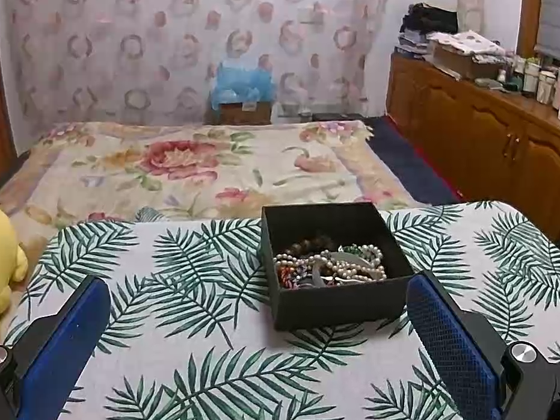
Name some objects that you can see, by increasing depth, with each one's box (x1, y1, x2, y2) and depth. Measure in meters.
1. black box: [261, 202, 414, 330], 0.403 m
2. wooden cabinet: [461, 96, 523, 202], 1.427 m
3. cardboard box: [432, 43, 500, 80], 1.600 m
4. cardboard box: [209, 102, 272, 125], 2.010 m

